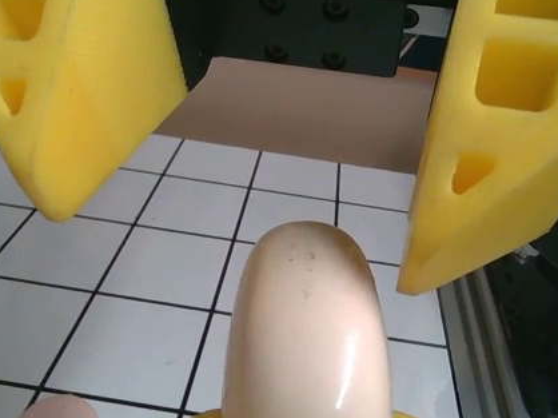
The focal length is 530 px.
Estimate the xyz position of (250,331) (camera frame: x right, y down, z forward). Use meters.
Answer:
(-0.004, 0.016, 0.067)

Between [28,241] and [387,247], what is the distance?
0.35m

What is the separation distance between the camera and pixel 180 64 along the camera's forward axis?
0.13m

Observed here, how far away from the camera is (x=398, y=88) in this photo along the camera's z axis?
685 millimetres

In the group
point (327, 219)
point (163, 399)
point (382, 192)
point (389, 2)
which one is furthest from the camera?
point (382, 192)

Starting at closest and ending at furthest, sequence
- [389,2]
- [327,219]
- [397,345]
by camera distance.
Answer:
1. [389,2]
2. [397,345]
3. [327,219]

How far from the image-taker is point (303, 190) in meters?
0.61

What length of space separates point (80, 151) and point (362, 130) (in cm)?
65.3

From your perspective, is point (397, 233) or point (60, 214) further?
point (397, 233)

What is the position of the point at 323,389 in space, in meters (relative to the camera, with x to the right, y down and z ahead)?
(0.005, 0.021, 0.059)

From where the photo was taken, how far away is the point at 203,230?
1.735ft

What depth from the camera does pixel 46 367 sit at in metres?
0.37

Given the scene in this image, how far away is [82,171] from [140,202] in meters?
0.48

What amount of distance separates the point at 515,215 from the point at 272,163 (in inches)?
23.08

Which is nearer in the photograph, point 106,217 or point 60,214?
point 60,214

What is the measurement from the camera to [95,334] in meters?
0.40

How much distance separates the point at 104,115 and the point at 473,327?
43.2 centimetres

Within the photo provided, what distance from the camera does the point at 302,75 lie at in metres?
0.69

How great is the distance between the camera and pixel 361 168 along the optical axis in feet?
2.20

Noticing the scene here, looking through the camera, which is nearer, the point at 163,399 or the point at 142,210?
the point at 163,399

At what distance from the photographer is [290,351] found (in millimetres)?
62

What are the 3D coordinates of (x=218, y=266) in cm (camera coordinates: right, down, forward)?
(-5.6, 5.3, 48.6)

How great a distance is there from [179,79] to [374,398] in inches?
3.65
